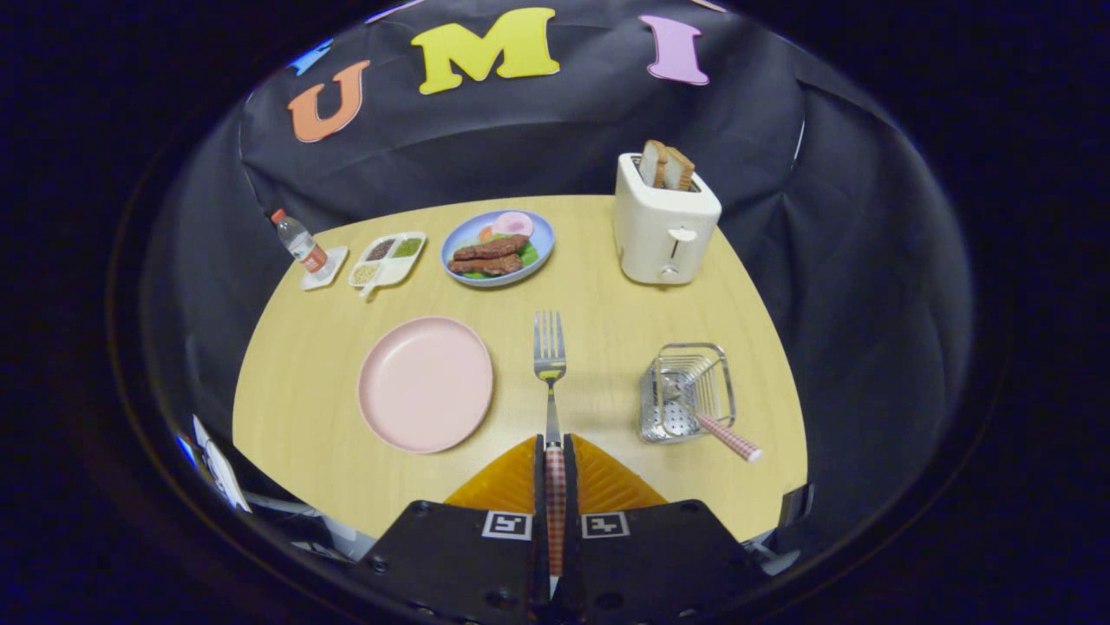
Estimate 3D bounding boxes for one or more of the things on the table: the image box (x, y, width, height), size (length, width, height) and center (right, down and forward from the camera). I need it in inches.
- pink plate: [357, 317, 136, 136], [8.5, 8.0, 0.7], [-7.2, 4.2, 13.3] in

